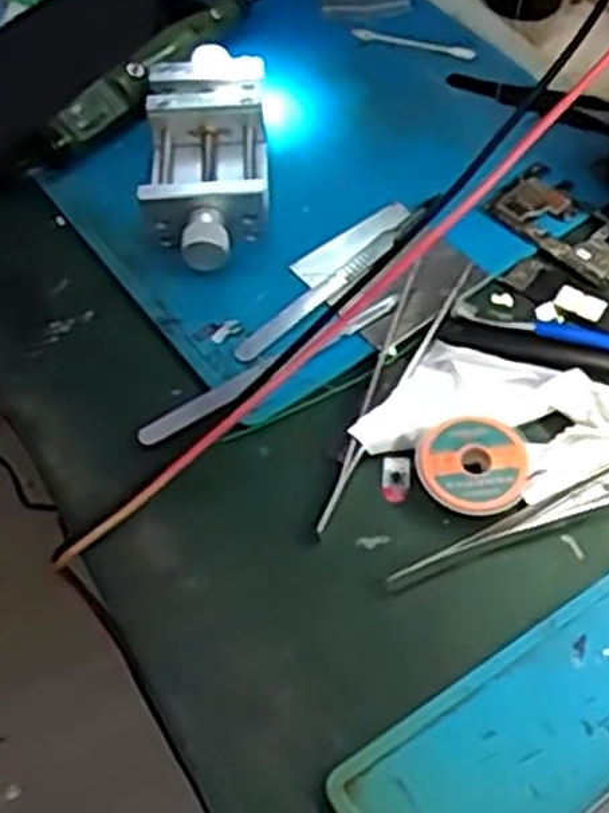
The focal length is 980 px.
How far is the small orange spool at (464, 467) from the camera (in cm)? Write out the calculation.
Edge pixels: (415, 464), (528, 464)
True size ≈ 4.5 cm
Apparent size = 528 − 415 = 113 px
Depth = focal length × true size / apparent size = 980 × 4.5 / 113 = 39.0 cm
